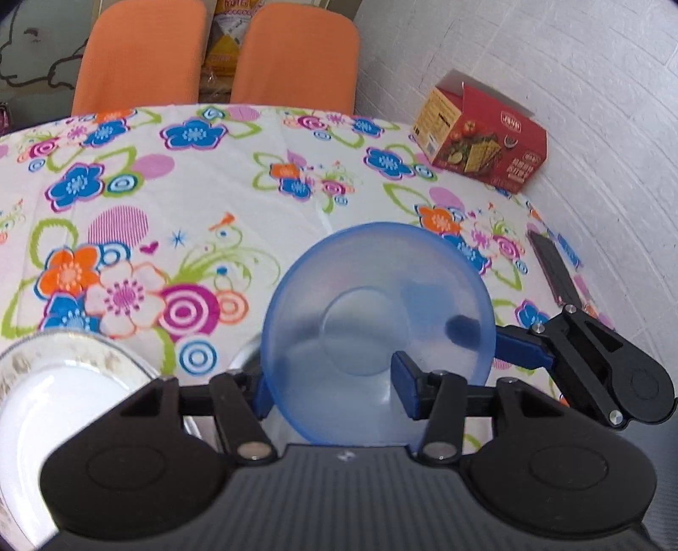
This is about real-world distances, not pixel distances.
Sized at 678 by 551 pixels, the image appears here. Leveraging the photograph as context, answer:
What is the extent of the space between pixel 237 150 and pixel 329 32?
0.669 meters

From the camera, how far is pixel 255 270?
25.4 cm

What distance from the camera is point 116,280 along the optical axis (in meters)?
0.200

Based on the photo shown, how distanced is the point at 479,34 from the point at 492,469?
88.0 centimetres

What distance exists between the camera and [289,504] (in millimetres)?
43

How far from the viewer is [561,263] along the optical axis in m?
0.450

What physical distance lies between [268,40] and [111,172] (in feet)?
2.154

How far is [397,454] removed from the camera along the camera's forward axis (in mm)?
57

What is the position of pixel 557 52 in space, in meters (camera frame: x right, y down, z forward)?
(0.426, -0.469, 0.406)

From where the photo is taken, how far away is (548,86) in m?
0.458

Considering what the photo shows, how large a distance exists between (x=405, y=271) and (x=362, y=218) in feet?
0.718

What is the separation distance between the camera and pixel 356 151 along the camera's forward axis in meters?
0.430

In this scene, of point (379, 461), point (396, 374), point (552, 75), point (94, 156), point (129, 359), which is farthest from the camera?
point (552, 75)

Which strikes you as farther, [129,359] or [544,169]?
[544,169]

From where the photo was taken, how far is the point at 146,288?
0.207 meters

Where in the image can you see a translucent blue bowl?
(377,297)

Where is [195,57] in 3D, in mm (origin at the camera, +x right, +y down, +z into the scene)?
(-381, -556, 564)

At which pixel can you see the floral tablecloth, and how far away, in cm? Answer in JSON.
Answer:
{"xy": [212, 204], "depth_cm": 28.0}

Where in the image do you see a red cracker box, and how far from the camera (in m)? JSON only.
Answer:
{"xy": [483, 136], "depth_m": 0.445}

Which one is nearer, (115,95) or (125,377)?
(125,377)

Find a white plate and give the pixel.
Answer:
(43,403)
